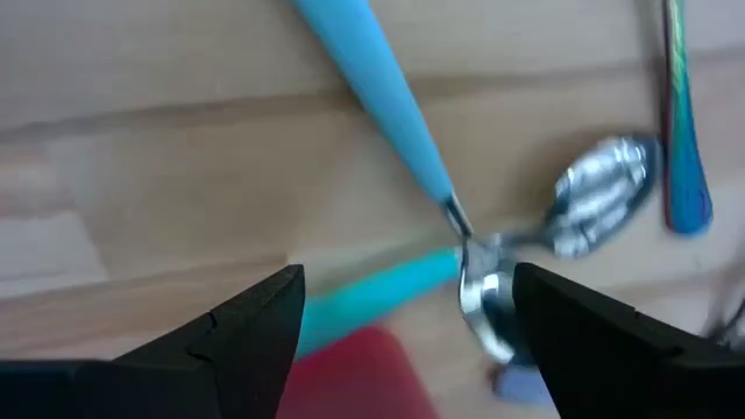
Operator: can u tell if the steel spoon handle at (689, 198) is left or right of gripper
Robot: The steel spoon handle at (689, 198) is positioned to the gripper's right.
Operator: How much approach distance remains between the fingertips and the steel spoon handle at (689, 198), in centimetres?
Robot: Only counting the approach direction, the steel spoon handle at (689, 198) is forward of the fingertip plane by 4.2 cm.
